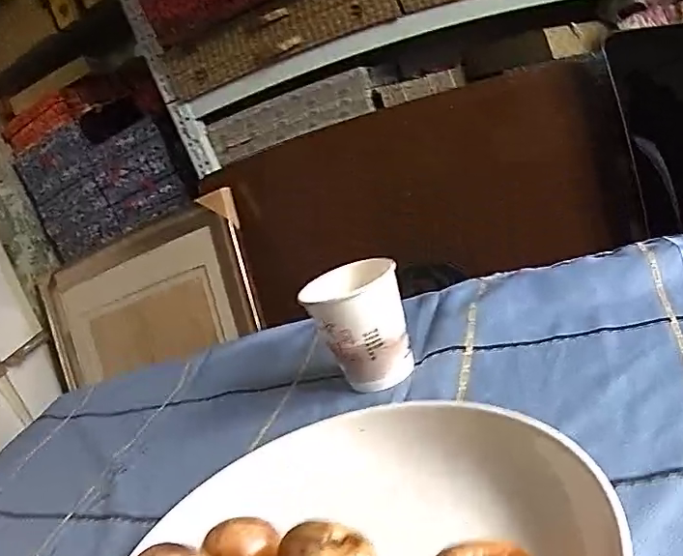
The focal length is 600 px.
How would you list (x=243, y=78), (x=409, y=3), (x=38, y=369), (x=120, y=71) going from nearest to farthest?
(x=409, y=3) < (x=243, y=78) < (x=38, y=369) < (x=120, y=71)

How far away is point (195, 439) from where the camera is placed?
47.4cm

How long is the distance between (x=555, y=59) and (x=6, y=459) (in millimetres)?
1173

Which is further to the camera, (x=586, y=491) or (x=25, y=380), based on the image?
(x=25, y=380)

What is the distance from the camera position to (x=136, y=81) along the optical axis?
1.621m

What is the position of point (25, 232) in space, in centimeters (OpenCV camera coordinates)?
(-92.4, -18.2, 159.7)

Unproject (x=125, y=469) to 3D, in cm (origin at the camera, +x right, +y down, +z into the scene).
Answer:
(-18.6, 15.6, 46.5)

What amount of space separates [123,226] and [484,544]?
1538mm

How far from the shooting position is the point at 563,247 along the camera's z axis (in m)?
1.176

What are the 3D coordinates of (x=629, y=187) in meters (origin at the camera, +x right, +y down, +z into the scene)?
(0.563, -0.209, 1.086)

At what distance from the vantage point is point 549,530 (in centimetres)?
23.6

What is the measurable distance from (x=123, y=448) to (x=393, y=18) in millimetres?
992

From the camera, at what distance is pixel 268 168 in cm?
133.3

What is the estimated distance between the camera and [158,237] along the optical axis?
1.411 metres

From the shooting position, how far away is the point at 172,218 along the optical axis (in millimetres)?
1391

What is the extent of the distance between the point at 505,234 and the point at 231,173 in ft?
2.050

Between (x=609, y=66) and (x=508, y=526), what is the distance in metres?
0.973

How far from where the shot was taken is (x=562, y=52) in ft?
3.672

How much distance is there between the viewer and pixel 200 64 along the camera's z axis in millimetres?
1275

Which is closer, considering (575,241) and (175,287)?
(575,241)

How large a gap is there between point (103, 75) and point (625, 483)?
5.879 feet

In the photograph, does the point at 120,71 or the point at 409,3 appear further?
the point at 120,71

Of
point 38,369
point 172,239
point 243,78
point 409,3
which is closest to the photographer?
point 409,3
